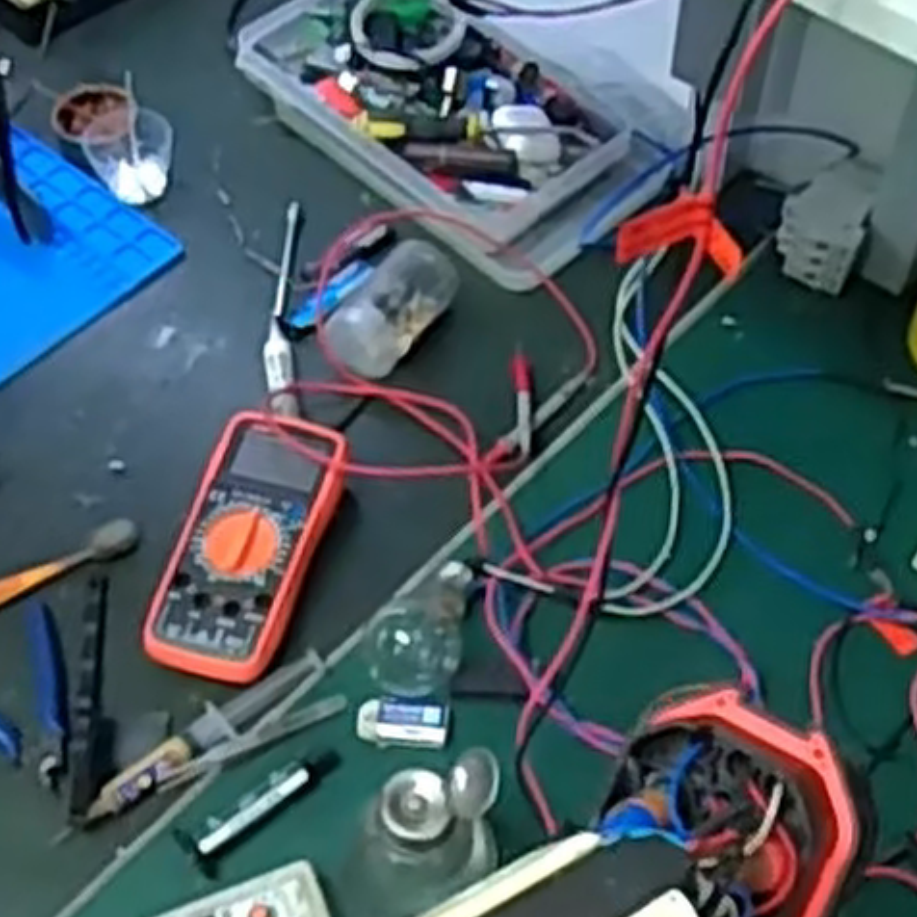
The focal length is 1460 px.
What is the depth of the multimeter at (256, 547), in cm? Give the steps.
Endpoints: (301, 418), (192, 676)
Actual size ≈ 17.0 cm
Size in pixels = √((301 − 192)² + (676 − 418)²) = 280 px
Distance from the camera = focal length × actual size / size in pixels = 1460 × 17.0 / 280 = 88.6 cm
